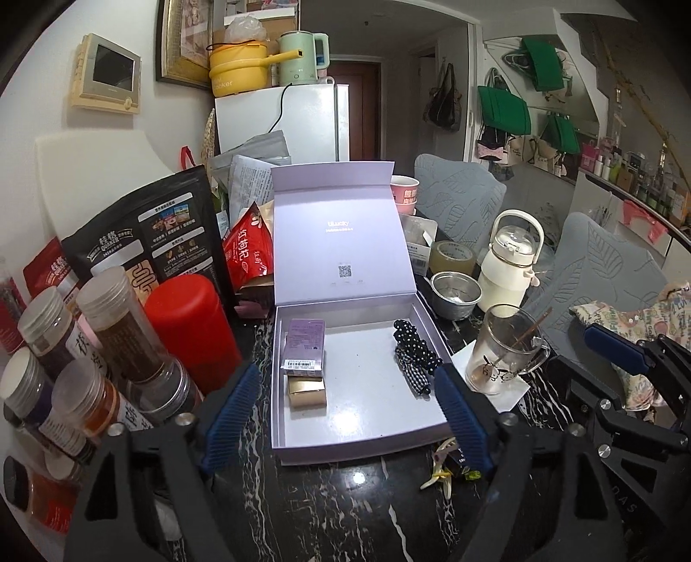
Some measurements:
**Are the camera and the gold carton located at 307,391 more than 20 centimetres apart? Reply YES or NO.**
YES

**Find the depth of the dark marble table located at 346,510. Give it in cm. Leave out the unit.**
21.2

**Estimate the distance from the camera to point 179,189. Give it in cm. Leave out the unit.**
29.6

